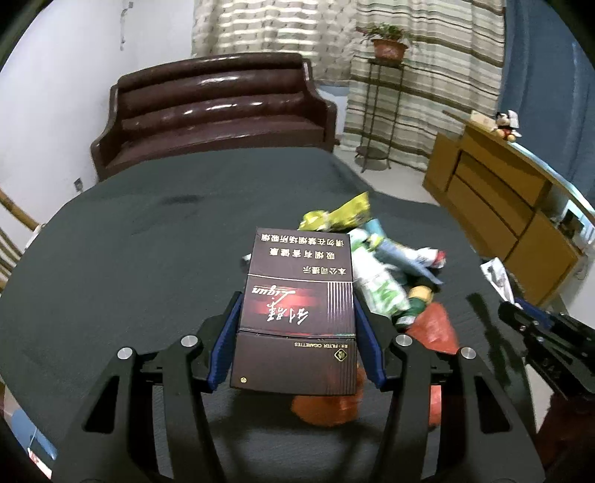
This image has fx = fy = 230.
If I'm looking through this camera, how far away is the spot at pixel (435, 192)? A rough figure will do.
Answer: 150 centimetres
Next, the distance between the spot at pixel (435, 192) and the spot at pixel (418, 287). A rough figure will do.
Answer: 166 centimetres
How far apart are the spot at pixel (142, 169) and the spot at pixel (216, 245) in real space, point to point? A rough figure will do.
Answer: 38 centimetres
